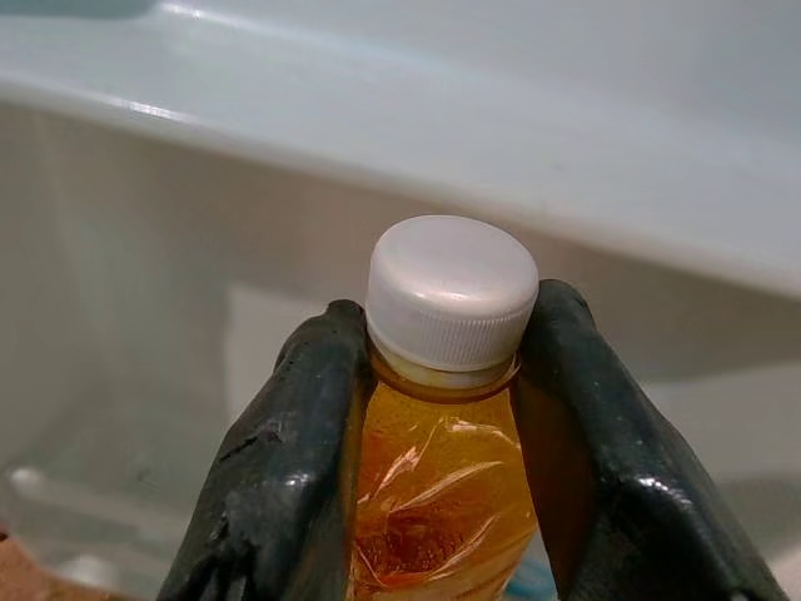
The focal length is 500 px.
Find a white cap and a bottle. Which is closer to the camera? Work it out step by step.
White cap: at (454, 282), depth ≈ 7.5 cm
Bottle: at (446, 522), depth ≈ 9.9 cm
Compare the depths: 7.5 < 9.9
Closer: white cap
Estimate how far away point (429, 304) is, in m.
0.073
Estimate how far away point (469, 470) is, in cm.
9.4
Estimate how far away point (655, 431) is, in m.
0.060
